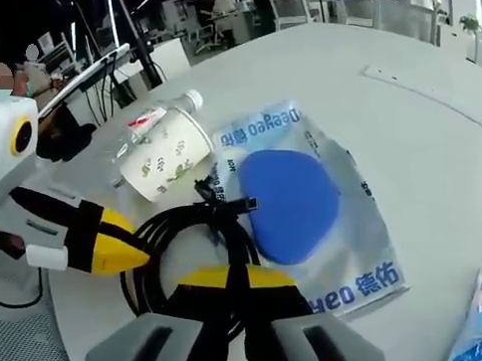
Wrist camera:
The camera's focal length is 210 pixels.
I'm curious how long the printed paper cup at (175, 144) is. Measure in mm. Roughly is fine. 81 mm
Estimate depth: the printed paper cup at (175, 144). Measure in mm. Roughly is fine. 180 mm
